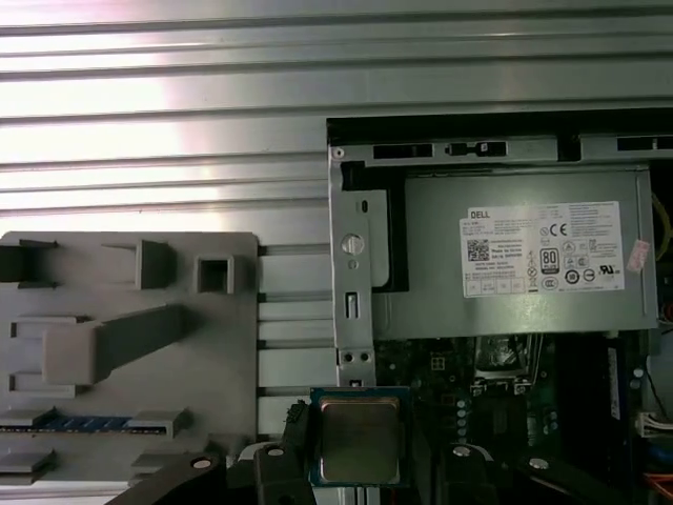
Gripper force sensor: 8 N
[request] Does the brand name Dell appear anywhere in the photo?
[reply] Yes, it does.
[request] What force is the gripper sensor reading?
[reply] The gripper force sensor reads 8 N.
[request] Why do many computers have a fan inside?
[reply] A fan moves air through the computer to keep its parts from getting too hot.
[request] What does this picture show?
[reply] A black gripper holds a square processor chip above a ridged metal surface, with an open desktop computer on the right and a grey parts holder on the left.
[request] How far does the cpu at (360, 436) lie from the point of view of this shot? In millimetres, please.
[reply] 151 millimeters
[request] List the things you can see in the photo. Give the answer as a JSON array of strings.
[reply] ["open computer case", "power supply with a white label", "circuit board", "processor chip", "black gripper fingers", "grey holder with raised parts", "blue stick in a slot", "ridged metal surface"]
